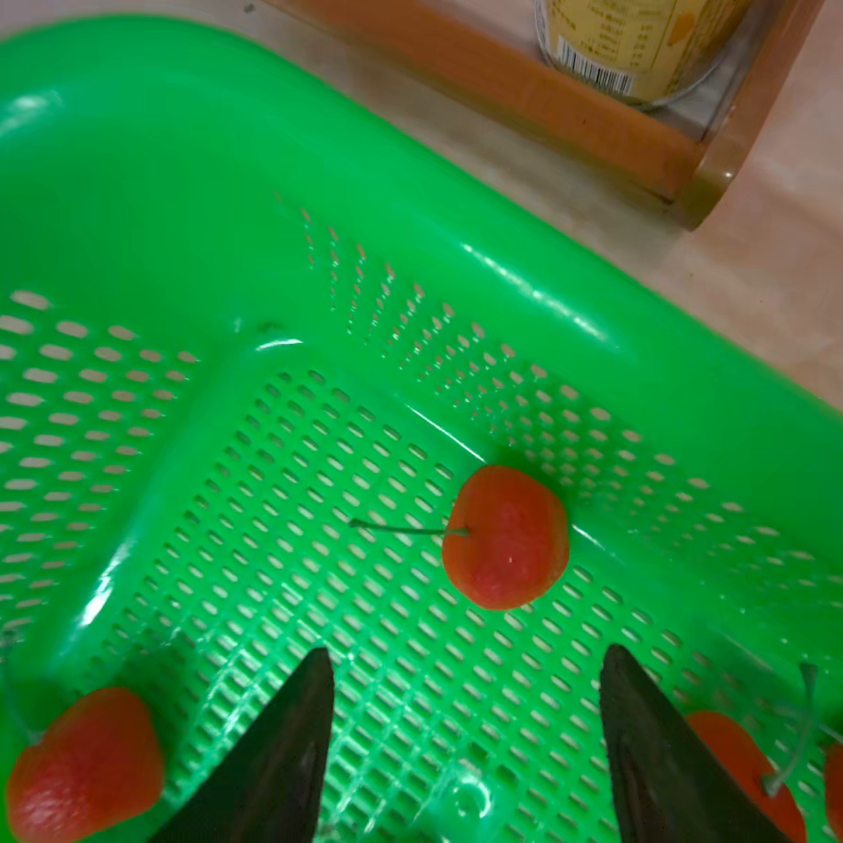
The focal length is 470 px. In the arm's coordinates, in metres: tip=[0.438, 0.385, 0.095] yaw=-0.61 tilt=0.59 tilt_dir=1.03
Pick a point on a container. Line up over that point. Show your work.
Container: at (643, 48)
Where the gripper would land: (467, 610)
Gap right in the image ~ 0.053 m
Gap up in the image ~ 0.160 m
Image right, in the arm's axes = (cos(yaw), sin(yaw)) = (cos(-0.61), sin(-0.61)) = (0.820, -0.573)
Image up, in the arm's axes = (-sin(yaw), cos(yaw)) = (0.573, 0.820)
Move = gap right * image right + gap up * image up = 0.053 * (0.820, -0.573) + 0.160 * (0.573, 0.820) = (0.135, 0.101) m
Target = tip + move = (0.438, 0.385) + (0.135, 0.101) = (0.573, 0.486) m
Length of the move = sqrt(0.135**2 + 0.101**2) = 0.169 m
Lined up already (within 0.02 m)? 0.169 >= 0.02, so no
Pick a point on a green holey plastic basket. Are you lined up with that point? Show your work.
Green holey plastic basket: at (171, 326)
Where the gripper would land: (467, 610)
Gap right in the image ~ -0.097 m
Gap up in the image ~ 0.082 m
Image right, in the arm's axes = (cos(yaw), sin(yaw)) = (cos(-0.61), sin(-0.61)) = (0.820, -0.573)
Image up, in the arm's axes = (-sin(yaw), cos(yaw)) = (0.573, 0.820)
Move = gap right * image right + gap up * image up = -0.097 * (0.820, -0.573) + 0.082 * (0.573, 0.820) = (-0.033, 0.123) m
Target = tip + move = (0.438, 0.385) + (-0.033, 0.123) = (0.405, 0.508) m
Length of the move = sqrt((-0.033)**2 + 0.123**2) = 0.127 m
Lined up (within 0.02 m)? 0.127 >= 0.02, so no
